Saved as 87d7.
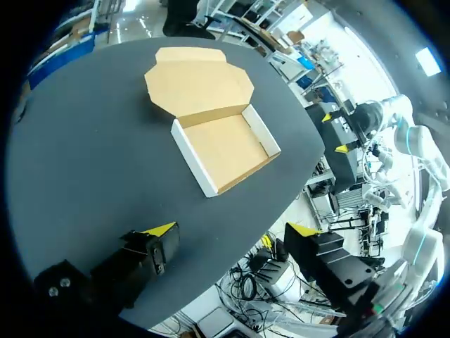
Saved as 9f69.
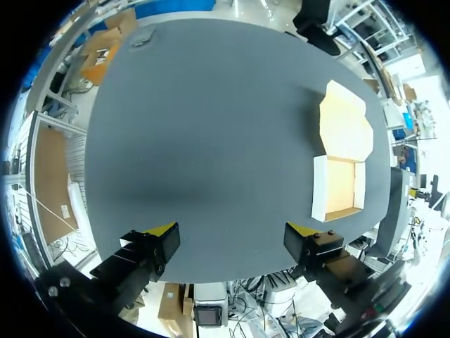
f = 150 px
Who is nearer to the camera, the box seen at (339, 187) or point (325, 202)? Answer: point (325, 202)
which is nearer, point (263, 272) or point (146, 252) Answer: point (146, 252)
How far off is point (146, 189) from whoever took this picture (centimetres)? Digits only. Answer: 23.7
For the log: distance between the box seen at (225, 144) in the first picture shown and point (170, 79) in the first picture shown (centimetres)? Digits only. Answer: 17.5
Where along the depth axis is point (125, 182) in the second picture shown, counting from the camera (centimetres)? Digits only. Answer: 22.8
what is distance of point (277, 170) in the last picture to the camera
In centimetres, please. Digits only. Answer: 28.5
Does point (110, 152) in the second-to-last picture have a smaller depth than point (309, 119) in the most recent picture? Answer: Yes.
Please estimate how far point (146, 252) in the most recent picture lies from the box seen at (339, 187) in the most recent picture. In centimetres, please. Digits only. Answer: 42.6
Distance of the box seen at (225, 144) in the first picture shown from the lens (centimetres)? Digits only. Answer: 30.4
